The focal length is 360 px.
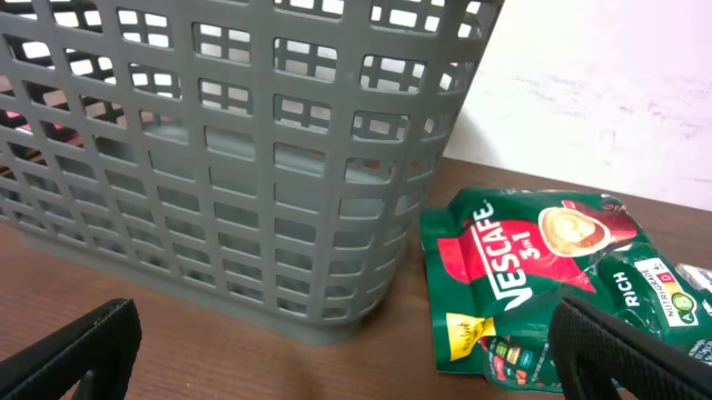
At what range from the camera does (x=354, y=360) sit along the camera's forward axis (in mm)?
267

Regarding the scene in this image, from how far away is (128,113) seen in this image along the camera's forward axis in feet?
0.578

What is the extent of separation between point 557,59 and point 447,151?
0.671 feet

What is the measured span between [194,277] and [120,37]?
16.7cm

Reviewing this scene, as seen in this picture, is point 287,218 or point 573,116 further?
point 573,116

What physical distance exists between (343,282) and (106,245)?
18.2 cm

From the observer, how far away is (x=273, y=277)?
0.748 ft

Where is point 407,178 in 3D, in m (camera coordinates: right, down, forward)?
(0.026, -0.010, 0.173)

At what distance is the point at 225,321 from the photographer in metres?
0.280

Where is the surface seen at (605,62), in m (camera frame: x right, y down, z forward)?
(0.355, -0.190, 0.501)

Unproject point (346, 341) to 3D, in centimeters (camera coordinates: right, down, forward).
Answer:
(-0.5, 11.1, 27.9)

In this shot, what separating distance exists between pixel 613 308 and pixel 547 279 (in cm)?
4.6

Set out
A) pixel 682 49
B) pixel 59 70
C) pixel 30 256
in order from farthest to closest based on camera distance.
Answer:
pixel 682 49 → pixel 30 256 → pixel 59 70

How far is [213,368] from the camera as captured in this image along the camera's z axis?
9.72 inches

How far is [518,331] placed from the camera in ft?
0.787

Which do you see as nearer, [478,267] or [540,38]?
[478,267]

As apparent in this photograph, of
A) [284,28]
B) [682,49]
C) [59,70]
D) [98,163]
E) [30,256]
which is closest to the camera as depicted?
[284,28]

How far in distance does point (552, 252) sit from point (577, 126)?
35.3cm

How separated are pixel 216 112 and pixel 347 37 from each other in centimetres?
7.1

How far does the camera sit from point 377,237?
19.8cm

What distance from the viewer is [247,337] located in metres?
0.270

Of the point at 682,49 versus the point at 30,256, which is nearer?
the point at 30,256

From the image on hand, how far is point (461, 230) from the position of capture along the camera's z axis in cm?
37.3
